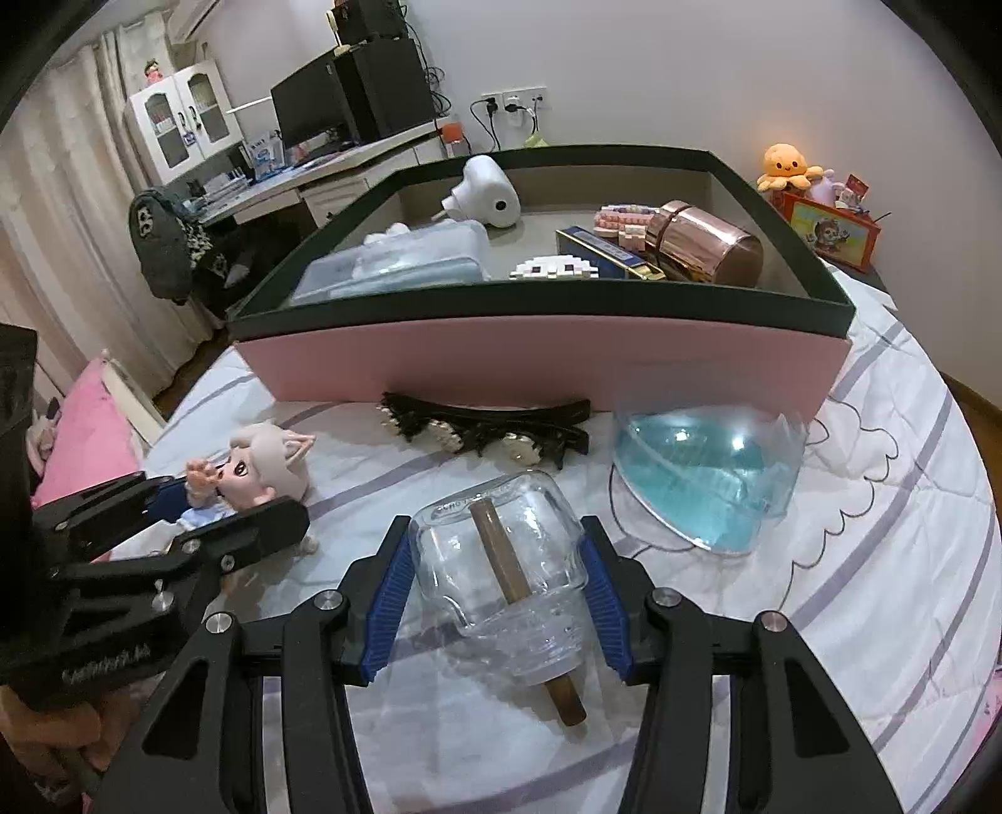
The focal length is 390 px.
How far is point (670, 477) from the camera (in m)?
0.118
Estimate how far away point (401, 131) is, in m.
0.960
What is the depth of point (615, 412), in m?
0.146
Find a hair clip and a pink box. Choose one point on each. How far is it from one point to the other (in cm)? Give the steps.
Hair clip: pixel (489, 426), depth ~ 14.8 cm
Pink box: pixel (545, 370), depth ~ 14.2 cm
Gap across the image ~ 3.0 cm
Depth gap = 14.8 - 14.2 = 0.6 cm
Straight-line distance = sqrt(gap across the image**2 + depth gap**2) = sqrt(3.0**2 + 0.6**2) = 3.1 cm
